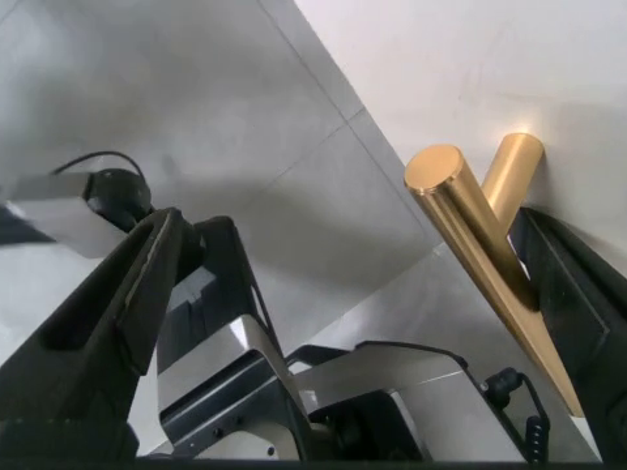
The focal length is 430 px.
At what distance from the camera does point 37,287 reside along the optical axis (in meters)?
0.799

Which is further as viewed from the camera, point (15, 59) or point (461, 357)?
point (461, 357)

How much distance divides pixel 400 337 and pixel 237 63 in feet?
1.938

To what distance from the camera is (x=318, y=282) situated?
3.024ft

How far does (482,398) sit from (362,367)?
0.208m

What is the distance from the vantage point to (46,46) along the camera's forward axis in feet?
1.811

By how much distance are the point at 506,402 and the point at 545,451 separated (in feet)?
0.276

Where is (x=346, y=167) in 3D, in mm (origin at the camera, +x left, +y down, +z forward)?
(-57, -116, 739)

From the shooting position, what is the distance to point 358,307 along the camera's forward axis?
0.976 m

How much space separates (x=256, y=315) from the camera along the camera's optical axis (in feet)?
1.797

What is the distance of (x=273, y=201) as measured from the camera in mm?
762

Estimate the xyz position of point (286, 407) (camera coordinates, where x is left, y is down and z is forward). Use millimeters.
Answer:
(31, 201, 498)

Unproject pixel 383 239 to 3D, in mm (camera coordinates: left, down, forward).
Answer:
(-141, 9, 869)

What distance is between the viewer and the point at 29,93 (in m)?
0.592

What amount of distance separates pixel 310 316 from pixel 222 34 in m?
0.635

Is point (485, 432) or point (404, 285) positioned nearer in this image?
point (485, 432)

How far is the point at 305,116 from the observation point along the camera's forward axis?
661 millimetres

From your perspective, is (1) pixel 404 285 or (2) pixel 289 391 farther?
(1) pixel 404 285

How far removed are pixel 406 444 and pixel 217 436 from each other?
345mm

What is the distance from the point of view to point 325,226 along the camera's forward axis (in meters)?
0.820

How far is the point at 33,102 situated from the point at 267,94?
32.8cm
